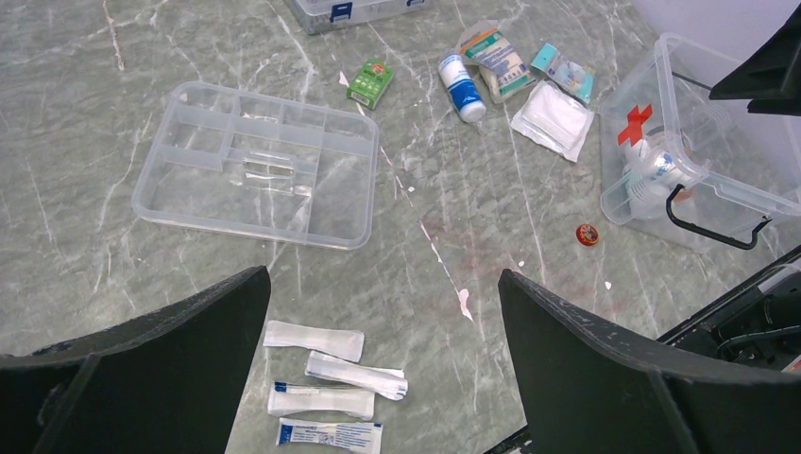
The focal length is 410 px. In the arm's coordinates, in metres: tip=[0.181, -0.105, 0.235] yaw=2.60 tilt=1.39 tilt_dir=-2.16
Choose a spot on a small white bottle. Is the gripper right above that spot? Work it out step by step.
Small white bottle: at (454, 76)
Spot straight below the gripper: (325, 371)
Offset right in the picture ≈ 0.120 m
Offset up in the picture ≈ 0.349 m
Picture right, in the arm's axes = (cos(yaw), sin(yaw)) = (cos(2.60), sin(2.60)) = (-0.857, 0.516)
Picture up, in the arm's axes = (-sin(yaw), cos(yaw)) = (-0.516, -0.857)
Move = offset right × picture right + offset up × picture up = 0.120 × (-0.857, 0.516) + 0.349 × (-0.516, -0.857) = (-0.283, -0.237) m
Target = tip + move = (0.181, -0.105) + (-0.283, -0.237) = (-0.102, -0.342) m
Length of the move = √((-0.283)² + (-0.237)²) = 0.369 m
Lined up (within 0.02 m)? 0.369 ≥ 0.02, so no
